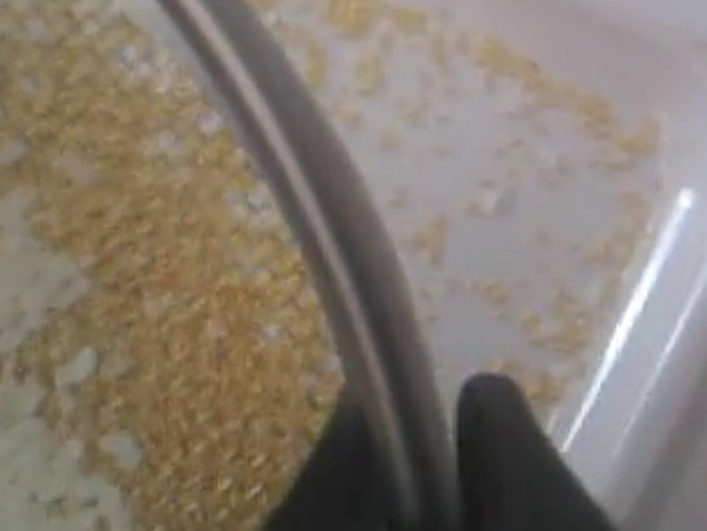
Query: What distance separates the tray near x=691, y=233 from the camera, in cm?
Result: About 20.4 cm
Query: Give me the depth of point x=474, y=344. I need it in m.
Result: About 0.209 m
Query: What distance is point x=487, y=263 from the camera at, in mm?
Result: About 209 mm
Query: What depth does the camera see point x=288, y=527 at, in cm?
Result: About 9.0 cm
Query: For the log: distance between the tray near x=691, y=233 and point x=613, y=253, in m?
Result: About 0.015 m
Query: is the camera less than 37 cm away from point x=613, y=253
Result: Yep
